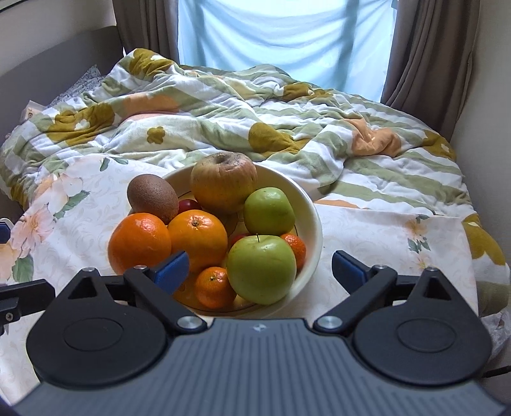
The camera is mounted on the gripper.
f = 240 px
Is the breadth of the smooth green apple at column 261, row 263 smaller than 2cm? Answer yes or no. No
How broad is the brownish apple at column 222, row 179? roughly 6.8cm
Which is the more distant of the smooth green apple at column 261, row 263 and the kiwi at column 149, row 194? The kiwi is farther.
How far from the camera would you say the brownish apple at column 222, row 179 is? Roughly 22.6cm from the viewpoint.
